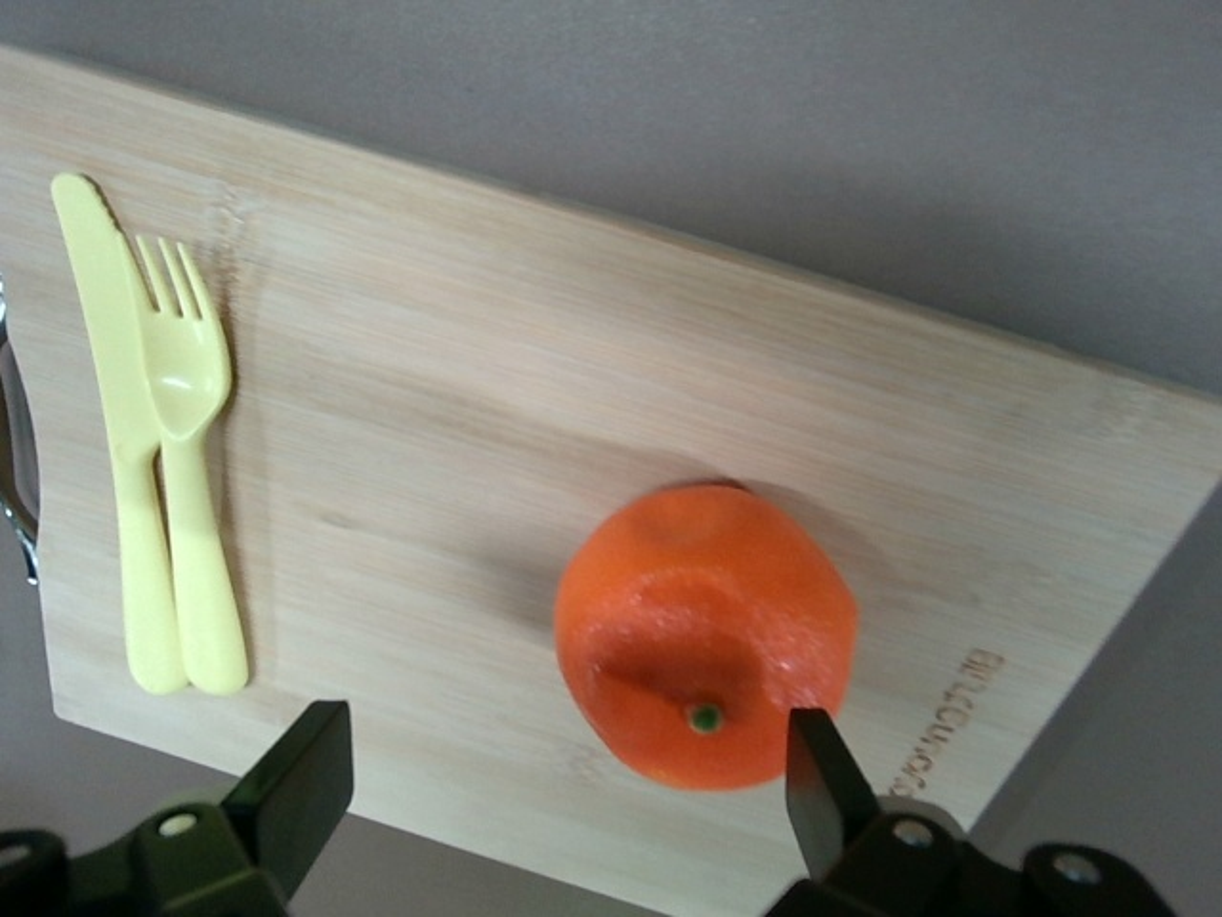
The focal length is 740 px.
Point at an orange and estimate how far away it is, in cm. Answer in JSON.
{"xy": [707, 621], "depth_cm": 16.1}
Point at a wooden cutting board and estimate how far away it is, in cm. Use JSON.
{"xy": [478, 363], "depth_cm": 19.8}
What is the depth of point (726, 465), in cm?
20.0
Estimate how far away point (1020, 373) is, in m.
0.179
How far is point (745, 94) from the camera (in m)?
0.172
